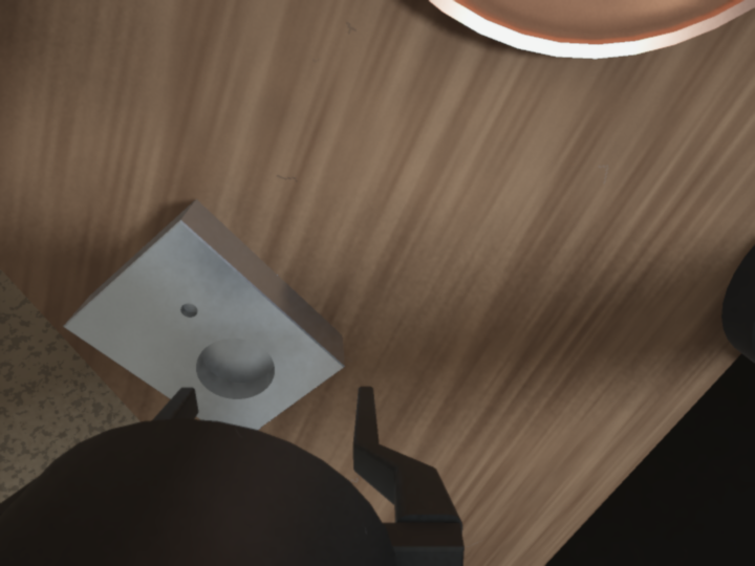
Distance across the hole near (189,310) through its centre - 6 mm
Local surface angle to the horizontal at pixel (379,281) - 0°
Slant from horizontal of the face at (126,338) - 0°
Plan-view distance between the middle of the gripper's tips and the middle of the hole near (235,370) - 26 mm
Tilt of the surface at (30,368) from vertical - 44°
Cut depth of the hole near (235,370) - 10 mm
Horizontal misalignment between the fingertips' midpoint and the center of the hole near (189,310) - 33 mm
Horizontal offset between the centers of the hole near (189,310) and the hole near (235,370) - 29 mm
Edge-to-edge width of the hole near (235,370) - 28 mm
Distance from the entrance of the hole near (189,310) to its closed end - 3 mm
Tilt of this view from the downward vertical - 29°
